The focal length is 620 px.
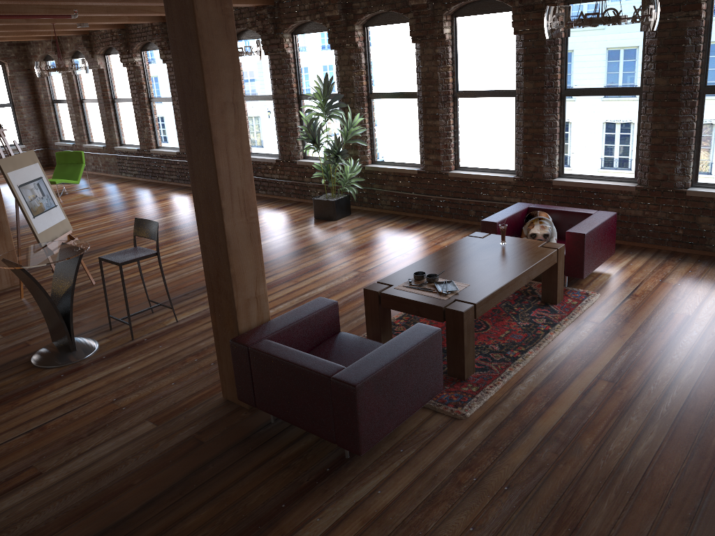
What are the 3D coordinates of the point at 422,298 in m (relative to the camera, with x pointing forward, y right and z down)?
(4.55, 0.48, 0.43)

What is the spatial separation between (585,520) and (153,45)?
11.7 meters

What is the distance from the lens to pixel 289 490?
3451 millimetres

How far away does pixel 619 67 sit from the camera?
22.4ft

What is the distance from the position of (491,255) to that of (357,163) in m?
4.14

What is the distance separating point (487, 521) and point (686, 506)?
39.7 inches

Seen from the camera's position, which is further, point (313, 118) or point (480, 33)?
point (313, 118)

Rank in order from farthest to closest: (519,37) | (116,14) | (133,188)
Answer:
(133,188) → (116,14) → (519,37)

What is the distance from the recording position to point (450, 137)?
27.3 feet

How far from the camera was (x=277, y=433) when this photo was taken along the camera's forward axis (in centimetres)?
398

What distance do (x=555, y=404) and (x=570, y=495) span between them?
88 cm

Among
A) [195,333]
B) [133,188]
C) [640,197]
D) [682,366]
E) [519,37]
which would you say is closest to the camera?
[682,366]

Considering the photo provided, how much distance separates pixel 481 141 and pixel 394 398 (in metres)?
5.22

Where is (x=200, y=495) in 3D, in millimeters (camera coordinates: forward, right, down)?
(3459, -877, 1435)

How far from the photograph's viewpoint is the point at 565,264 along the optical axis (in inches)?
229

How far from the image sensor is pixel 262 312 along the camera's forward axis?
425 centimetres

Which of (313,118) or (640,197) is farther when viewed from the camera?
(313,118)

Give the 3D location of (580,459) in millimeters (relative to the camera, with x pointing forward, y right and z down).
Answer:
(3528, 1272, 1256)

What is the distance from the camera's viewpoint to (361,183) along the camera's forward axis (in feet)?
31.0

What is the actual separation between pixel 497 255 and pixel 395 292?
45.7 inches

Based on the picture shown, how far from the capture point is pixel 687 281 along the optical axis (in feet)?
19.4

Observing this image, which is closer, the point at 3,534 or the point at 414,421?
the point at 3,534

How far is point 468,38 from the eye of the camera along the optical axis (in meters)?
7.89
